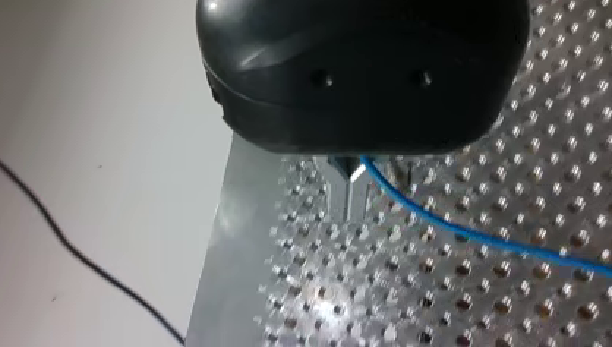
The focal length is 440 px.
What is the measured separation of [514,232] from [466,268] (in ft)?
0.114

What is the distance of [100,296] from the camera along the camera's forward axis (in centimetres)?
33.5

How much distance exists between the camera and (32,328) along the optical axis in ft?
1.118

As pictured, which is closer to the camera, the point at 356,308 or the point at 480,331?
the point at 480,331

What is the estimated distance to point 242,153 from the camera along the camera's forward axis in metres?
0.344

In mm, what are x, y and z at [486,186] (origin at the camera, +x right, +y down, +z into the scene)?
(110, 8, 270)

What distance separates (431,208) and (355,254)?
0.055 metres

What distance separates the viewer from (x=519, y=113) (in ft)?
0.927

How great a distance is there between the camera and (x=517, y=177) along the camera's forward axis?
26.6cm

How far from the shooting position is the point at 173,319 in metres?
0.307

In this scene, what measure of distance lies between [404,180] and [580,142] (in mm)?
104

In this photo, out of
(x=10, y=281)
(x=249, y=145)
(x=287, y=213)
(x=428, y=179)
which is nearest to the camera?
(x=428, y=179)

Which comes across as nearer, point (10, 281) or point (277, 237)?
point (277, 237)

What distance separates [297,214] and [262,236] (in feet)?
0.094

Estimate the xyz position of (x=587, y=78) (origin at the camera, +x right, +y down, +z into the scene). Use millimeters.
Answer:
(176, -59, 278)

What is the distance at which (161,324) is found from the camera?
0.308 m

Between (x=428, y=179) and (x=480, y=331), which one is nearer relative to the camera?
(x=480, y=331)

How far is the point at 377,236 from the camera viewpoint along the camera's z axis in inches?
11.01

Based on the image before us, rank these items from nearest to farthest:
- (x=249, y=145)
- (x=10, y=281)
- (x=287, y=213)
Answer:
1. (x=287, y=213)
2. (x=249, y=145)
3. (x=10, y=281)

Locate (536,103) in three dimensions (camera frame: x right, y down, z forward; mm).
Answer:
(146, -44, 282)

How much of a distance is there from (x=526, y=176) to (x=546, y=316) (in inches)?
3.19

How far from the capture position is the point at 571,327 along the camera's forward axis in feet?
0.736

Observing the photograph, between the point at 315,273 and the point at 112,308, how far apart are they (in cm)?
15.9
